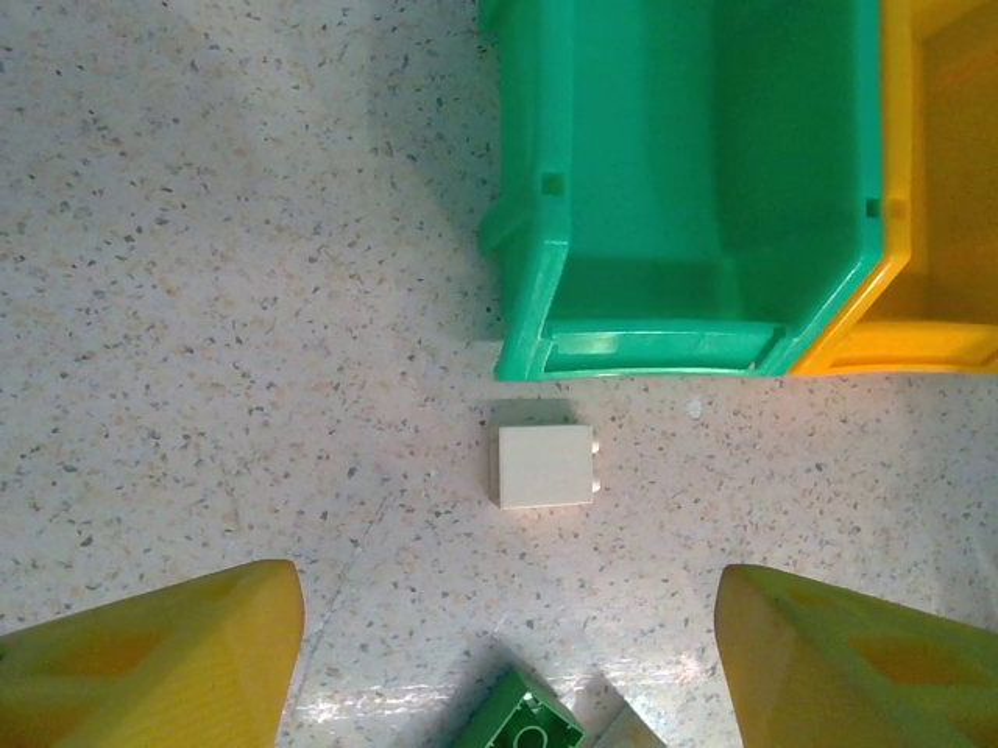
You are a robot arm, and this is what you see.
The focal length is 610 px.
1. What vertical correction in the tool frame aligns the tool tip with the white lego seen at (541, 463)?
Down: 6.5 cm
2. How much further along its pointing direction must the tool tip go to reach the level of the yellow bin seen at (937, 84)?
Approx. 26.3 cm
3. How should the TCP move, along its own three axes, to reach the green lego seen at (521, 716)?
Right: 0.6 cm, down: 14.8 cm, forward: 7.8 cm
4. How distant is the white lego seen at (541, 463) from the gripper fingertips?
Approx. 14.3 cm
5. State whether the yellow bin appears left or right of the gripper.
Right
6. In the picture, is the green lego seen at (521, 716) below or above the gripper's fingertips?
Below
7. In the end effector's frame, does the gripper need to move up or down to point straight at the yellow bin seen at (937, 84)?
Up
